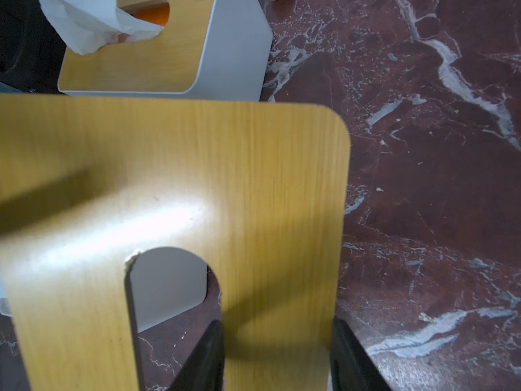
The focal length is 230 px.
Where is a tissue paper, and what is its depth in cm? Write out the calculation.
Location: (90, 31)
Edges: (53, 27), (162, 27)
Apparent size = 162 - 53 = 109 px
Physical size: about 9.5 cm
Depth = focal length * physical size / apparent size = 230 * 9.5 / 109 = 20.0 cm
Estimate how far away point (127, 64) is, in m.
0.210
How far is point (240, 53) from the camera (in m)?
0.213
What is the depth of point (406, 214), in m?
0.193
